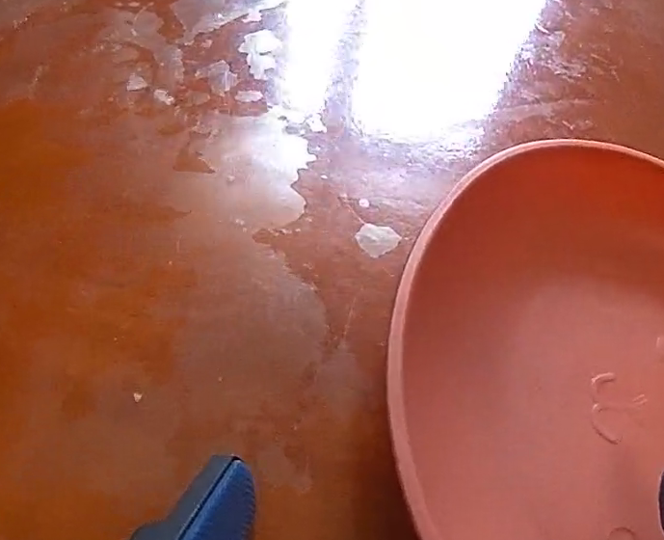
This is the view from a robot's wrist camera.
Query: How far apart, point to point, are the point at (75, 97) and the point at (616, 26) in cm? Roughly is fine.
Result: ~27 cm
Query: How far from the camera would you say the point at (186, 241) is in cm? Roughly is fine.
Result: ~16 cm
Query: Depth reading at the point at (75, 97) in cm? Roughly is fine.
Result: ~19 cm
Query: From where this photo was taken, how far away is the point at (146, 19) in cm? Roughly is fine.
Result: ~23 cm
Query: Give me the depth of the point at (97, 208). In cm, please. Roughly is fine.
Result: ~17 cm
